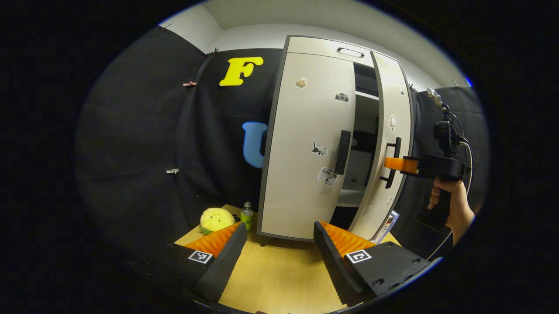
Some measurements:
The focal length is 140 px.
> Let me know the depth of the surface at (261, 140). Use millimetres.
Around 821 millimetres.
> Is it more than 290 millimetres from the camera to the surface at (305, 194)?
Yep.
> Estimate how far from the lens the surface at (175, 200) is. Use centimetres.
Around 79.2 centimetres.
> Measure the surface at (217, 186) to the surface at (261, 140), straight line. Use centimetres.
Around 48.2 centimetres.
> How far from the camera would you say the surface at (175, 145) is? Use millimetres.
Around 772 millimetres.
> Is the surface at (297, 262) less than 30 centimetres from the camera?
Nope.
